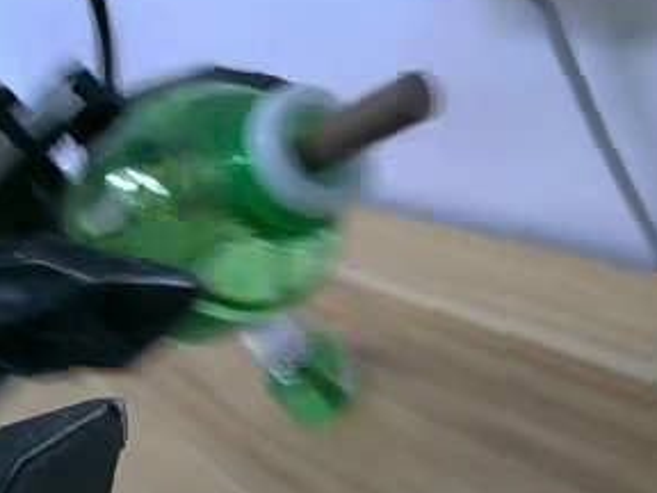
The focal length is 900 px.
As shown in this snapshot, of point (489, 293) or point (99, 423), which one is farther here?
point (489, 293)

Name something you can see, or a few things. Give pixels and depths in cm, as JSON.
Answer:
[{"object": "bottle", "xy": [211, 206], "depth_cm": 17.9}]

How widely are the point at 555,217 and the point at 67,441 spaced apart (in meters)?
0.417

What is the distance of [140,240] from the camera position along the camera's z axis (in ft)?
0.601

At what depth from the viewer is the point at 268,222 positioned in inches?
6.99

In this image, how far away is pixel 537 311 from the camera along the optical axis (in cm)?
49.6

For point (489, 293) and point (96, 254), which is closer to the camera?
point (96, 254)

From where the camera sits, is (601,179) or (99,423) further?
(601,179)

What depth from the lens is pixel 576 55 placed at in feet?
1.239

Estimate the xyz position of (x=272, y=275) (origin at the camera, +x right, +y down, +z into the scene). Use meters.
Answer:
(-0.011, 0.006, 0.187)

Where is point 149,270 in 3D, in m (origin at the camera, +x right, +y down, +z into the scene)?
(-0.034, 0.005, 0.173)

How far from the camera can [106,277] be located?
17.2 cm

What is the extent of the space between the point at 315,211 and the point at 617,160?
0.274m

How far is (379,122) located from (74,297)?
0.068m

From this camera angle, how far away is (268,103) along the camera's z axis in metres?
0.176

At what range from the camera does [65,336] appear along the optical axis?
18.4 cm

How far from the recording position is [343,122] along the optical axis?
0.167 metres

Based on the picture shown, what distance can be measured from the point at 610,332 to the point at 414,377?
119mm
